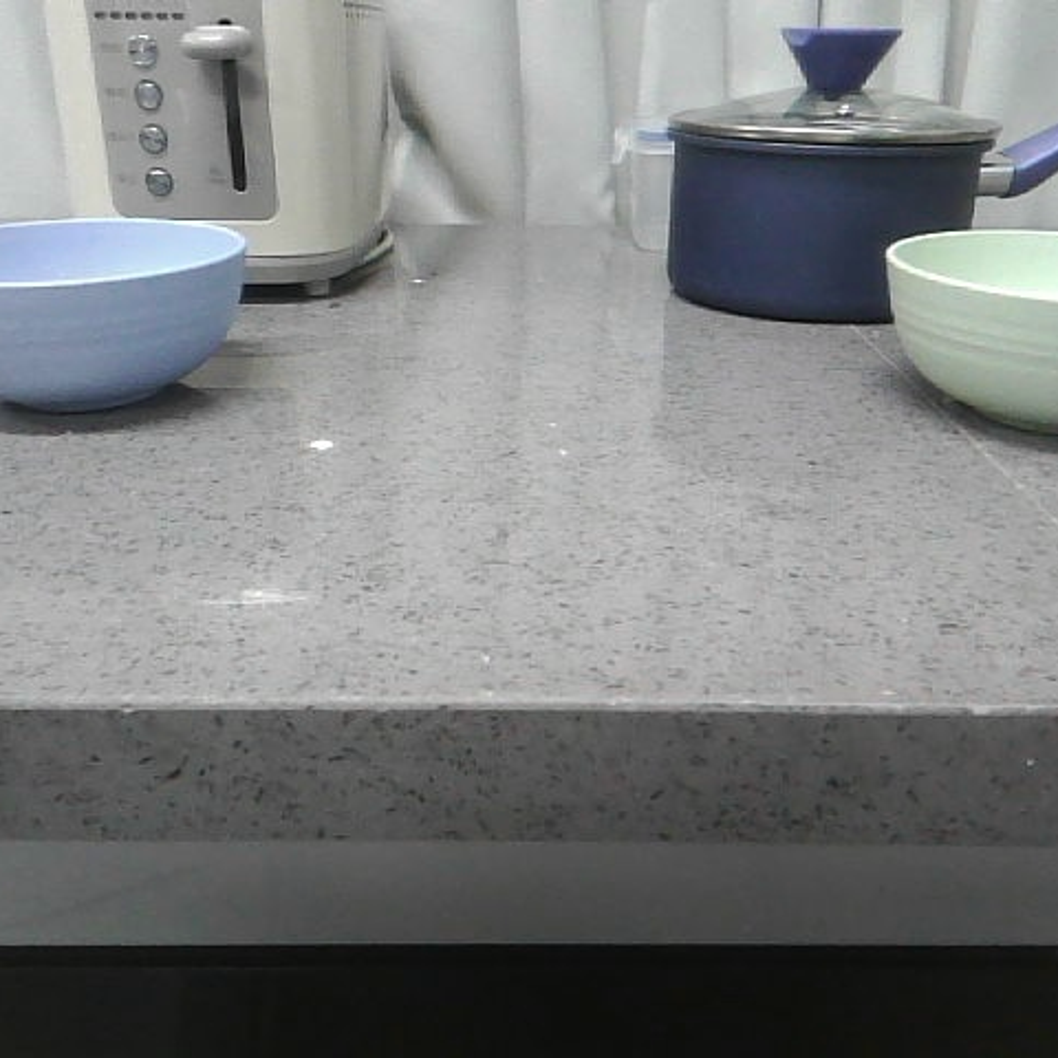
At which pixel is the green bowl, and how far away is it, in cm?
(1045, 331), 35.5 cm
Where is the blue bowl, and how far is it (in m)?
(56, 316), 0.370 m
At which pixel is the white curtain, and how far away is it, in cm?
(501, 111), 83.7 cm
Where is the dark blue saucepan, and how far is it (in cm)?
(768, 232), 53.3 cm
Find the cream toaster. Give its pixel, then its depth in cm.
(261, 124), 54.3 cm
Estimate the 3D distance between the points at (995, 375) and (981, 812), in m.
0.178
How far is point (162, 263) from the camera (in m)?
0.486
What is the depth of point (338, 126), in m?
0.568
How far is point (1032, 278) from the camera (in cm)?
46.5
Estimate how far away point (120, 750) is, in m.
0.248
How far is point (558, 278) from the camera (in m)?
0.840
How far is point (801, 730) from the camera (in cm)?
24.5
